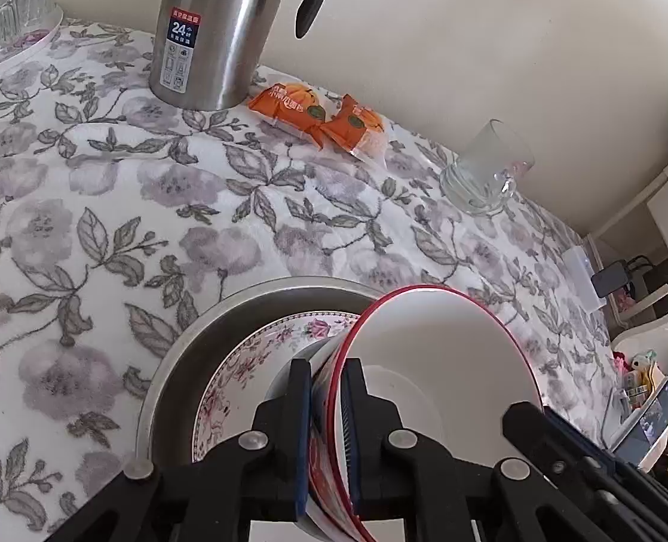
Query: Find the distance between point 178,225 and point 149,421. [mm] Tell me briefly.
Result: Straight line: 174 mm.
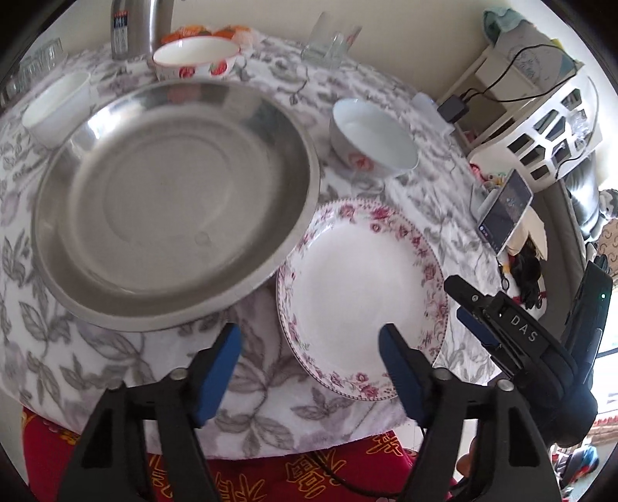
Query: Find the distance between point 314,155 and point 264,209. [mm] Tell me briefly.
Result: Straight line: 56 mm.
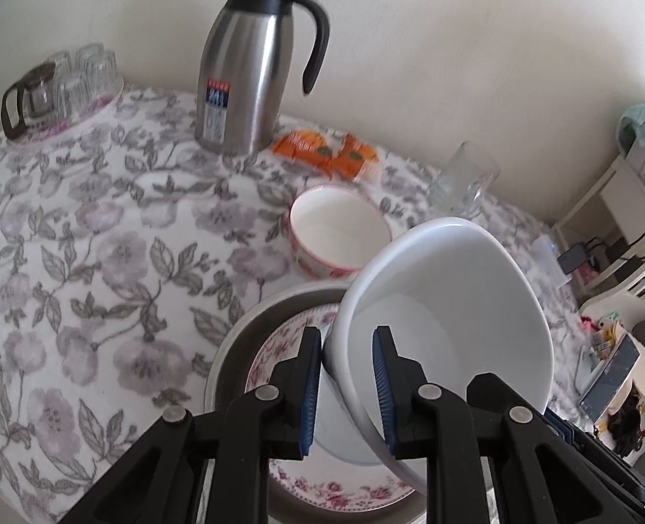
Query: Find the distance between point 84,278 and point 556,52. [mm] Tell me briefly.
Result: Straight line: 793 mm.
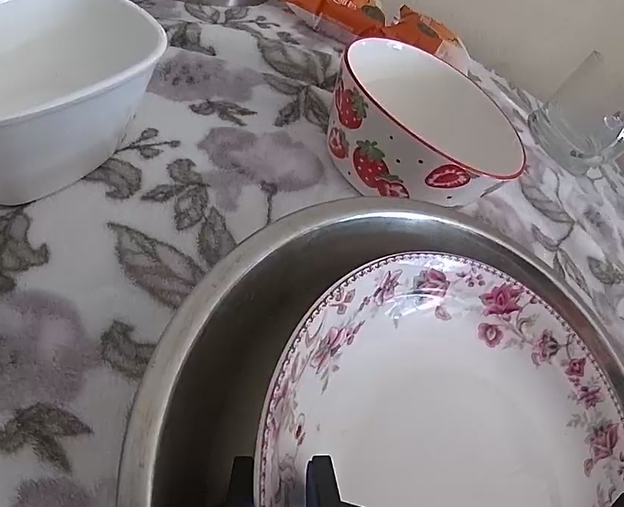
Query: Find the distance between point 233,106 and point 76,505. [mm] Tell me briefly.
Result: Straight line: 220 mm.
